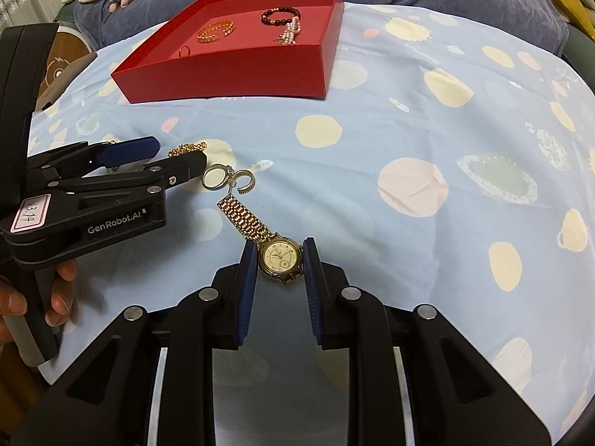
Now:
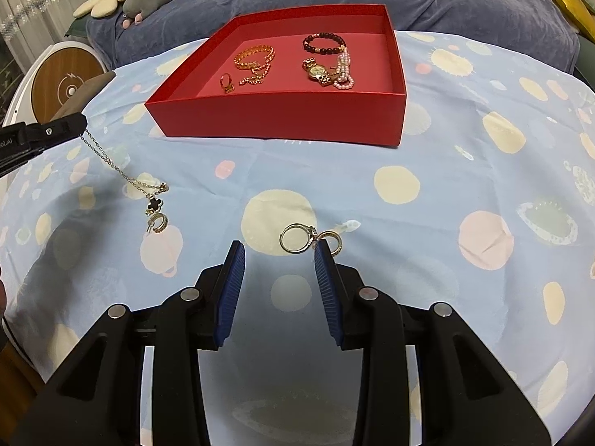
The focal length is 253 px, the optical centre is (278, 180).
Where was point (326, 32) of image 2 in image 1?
[285, 6]
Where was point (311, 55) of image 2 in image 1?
[267, 27]
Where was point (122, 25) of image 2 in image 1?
[109, 9]
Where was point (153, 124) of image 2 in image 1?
[120, 94]
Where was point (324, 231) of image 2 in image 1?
[239, 170]
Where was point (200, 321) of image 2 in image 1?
on the gripper
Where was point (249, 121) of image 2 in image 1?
[191, 82]
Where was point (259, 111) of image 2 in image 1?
[198, 72]
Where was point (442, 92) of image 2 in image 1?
[386, 52]
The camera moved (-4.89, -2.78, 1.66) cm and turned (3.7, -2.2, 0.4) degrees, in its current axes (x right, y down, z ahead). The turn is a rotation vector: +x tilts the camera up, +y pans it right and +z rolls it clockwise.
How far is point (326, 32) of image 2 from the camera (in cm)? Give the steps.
Match in image 1: (285, 6)
Lens distortion: too large to triangulate
Depth ≈ 33.0 cm
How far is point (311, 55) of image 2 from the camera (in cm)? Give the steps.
Match in image 1: (267, 27)
Lens distortion: too large to triangulate
Depth ≈ 30.1 cm
